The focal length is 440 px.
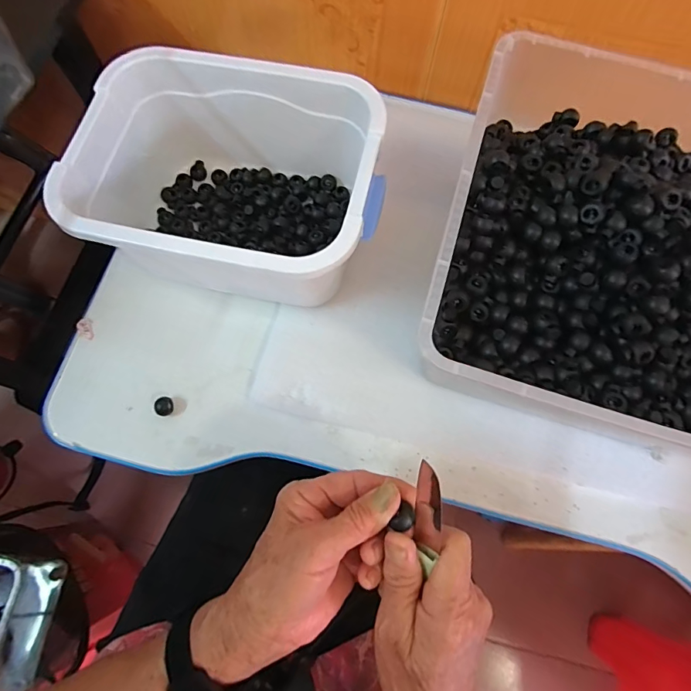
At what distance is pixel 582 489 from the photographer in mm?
399

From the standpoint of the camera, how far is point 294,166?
0.478 m

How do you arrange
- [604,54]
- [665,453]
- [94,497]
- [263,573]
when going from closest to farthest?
[263,573]
[604,54]
[665,453]
[94,497]

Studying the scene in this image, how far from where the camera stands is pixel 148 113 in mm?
418

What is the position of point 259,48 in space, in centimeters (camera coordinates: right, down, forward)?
(-10.4, -35.7, 52.4)

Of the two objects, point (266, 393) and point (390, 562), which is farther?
point (266, 393)

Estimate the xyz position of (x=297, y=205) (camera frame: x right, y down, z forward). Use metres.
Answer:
(-0.049, -0.146, 0.452)

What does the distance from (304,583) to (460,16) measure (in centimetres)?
51.5

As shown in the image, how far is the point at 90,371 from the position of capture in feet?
1.406

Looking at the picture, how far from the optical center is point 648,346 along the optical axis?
29.9cm

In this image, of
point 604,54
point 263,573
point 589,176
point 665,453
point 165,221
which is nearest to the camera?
point 263,573

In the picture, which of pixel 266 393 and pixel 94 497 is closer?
pixel 266 393

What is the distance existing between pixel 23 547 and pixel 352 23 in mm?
908

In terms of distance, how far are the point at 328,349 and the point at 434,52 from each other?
0.345 meters

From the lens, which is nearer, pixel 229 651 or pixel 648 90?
pixel 229 651

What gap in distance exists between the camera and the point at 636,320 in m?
0.300

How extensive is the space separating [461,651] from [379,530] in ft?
0.255

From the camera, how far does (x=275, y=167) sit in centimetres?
48.0

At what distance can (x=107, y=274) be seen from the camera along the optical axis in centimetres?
45.8

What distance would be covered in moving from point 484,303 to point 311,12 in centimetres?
37.6

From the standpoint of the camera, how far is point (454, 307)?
33.0cm

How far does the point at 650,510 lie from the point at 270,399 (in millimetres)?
363

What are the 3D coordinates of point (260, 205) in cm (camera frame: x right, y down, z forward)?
(-8.9, -14.6, 45.7)
